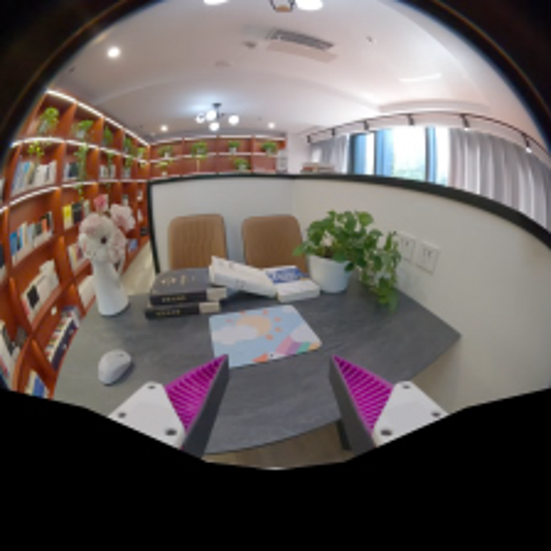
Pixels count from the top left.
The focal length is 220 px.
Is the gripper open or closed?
It is open.
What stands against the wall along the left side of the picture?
A wooden bookcase.
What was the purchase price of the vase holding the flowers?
The photo cannot show that.
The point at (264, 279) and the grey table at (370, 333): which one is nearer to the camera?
grey table
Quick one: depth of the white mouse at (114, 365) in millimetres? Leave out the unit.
334
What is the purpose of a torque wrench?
A torque wrench is used to tighten a fastener to a specified torque.
